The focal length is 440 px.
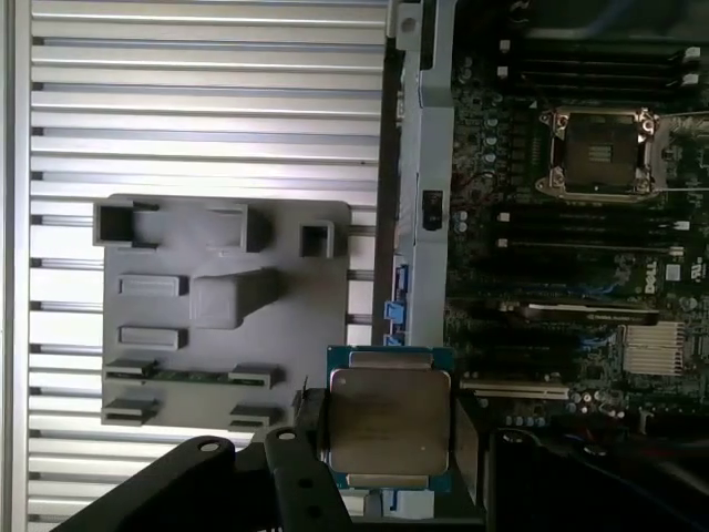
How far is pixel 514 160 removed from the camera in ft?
1.164

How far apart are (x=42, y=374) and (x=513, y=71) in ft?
1.628

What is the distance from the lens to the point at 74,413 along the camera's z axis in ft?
1.330

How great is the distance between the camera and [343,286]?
1.271 ft

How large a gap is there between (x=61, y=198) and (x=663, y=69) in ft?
1.739

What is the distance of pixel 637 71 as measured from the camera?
35.4cm

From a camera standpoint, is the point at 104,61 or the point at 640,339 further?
the point at 104,61

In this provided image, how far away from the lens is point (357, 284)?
0.392m

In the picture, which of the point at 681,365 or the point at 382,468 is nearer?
the point at 382,468

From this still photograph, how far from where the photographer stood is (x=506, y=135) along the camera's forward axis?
0.361 meters

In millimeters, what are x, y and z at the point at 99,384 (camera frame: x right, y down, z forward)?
(-238, 105, 403)

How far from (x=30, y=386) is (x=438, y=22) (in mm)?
457

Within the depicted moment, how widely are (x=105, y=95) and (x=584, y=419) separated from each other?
50.4 centimetres

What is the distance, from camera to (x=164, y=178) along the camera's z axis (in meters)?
0.392

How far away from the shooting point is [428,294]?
0.217 meters

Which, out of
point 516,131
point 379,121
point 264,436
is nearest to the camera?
point 264,436

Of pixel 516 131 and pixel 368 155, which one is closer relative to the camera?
pixel 516 131

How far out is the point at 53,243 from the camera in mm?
398

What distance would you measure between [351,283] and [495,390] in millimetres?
151

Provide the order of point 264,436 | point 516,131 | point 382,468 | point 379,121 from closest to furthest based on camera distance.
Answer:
point 264,436 → point 382,468 → point 516,131 → point 379,121

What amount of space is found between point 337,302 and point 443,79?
21.4 cm

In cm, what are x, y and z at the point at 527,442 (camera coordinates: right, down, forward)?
(4.4, 4.4, 11.2)

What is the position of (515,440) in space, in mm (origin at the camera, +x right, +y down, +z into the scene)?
(41, 43, 111)
